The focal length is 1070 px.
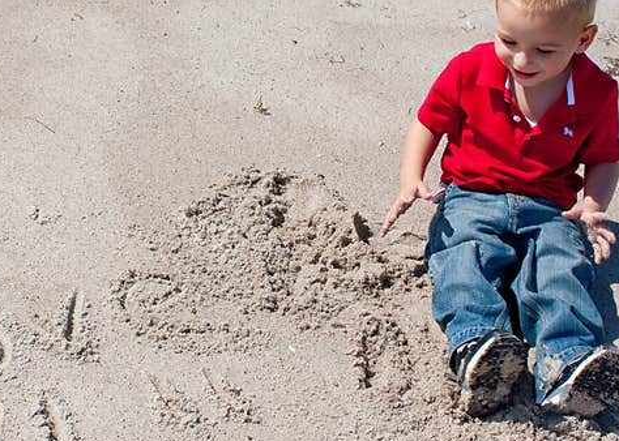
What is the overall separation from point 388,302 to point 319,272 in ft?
0.71

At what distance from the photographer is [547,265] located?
119 inches

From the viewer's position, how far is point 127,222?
3205 mm

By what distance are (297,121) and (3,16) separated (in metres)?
1.21

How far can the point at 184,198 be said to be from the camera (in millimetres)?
3320

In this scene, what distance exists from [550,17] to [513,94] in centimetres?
33

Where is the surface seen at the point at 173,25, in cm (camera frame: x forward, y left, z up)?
(412, 53, 75)

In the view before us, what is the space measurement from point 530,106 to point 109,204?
50.5 inches

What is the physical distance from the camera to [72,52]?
388cm

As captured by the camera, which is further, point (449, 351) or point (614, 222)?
point (614, 222)

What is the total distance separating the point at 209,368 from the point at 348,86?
1547mm

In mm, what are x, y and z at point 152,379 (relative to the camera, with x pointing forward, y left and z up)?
(2736, 408, -412)

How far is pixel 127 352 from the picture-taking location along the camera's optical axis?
2.79 meters

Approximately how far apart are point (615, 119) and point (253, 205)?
1.07 m

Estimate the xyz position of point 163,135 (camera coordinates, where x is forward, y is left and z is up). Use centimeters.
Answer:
(358, 49, 29)

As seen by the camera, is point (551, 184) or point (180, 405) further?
point (551, 184)

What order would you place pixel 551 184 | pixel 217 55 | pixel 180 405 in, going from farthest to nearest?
pixel 217 55
pixel 551 184
pixel 180 405

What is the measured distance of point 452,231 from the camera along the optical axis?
10.2 ft

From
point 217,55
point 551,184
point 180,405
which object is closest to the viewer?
point 180,405

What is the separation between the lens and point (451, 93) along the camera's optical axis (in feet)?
10.4

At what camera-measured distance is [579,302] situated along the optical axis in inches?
115

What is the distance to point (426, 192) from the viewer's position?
3.04m

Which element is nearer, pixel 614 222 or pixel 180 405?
pixel 180 405
